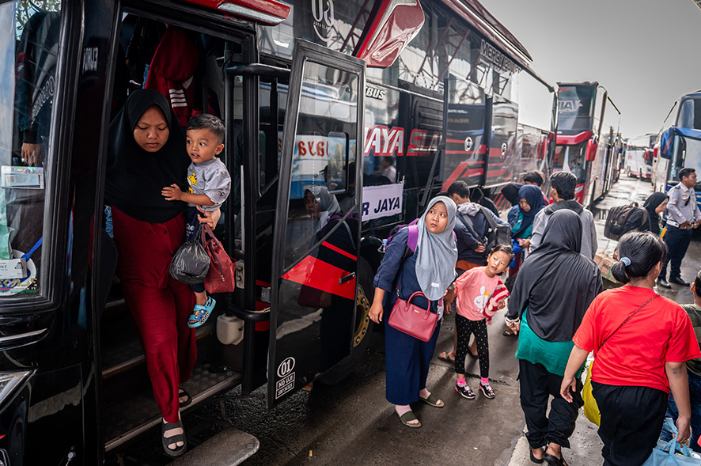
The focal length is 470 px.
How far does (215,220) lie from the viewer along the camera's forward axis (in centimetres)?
259

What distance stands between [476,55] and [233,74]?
4148 mm

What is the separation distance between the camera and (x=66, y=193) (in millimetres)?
1768

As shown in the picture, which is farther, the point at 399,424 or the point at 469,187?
the point at 469,187

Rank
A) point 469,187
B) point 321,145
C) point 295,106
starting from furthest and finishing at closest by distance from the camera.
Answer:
point 469,187
point 321,145
point 295,106

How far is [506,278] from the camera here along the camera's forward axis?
634 cm

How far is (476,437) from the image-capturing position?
3270 mm

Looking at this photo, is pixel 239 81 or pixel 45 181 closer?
pixel 45 181

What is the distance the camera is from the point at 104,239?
2.16 meters

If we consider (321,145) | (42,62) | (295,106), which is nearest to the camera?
(42,62)

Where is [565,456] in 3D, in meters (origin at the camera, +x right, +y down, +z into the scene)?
(1.42, 1.48, 3.10)

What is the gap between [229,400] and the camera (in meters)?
3.65

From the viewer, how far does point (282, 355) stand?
283 cm

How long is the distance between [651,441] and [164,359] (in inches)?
98.3

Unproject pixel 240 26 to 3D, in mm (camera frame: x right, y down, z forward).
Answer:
(-578, -1081, 2449)

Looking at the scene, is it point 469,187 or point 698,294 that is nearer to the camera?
point 698,294

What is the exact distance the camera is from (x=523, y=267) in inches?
114

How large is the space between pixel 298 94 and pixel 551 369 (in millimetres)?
2154

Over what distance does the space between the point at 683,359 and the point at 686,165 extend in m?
10.7

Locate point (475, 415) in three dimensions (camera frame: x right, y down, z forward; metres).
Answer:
(0.95, 1.38, 3.54)

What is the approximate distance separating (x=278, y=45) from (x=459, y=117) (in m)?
3.21

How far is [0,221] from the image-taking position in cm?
171

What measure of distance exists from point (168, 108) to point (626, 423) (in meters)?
2.79
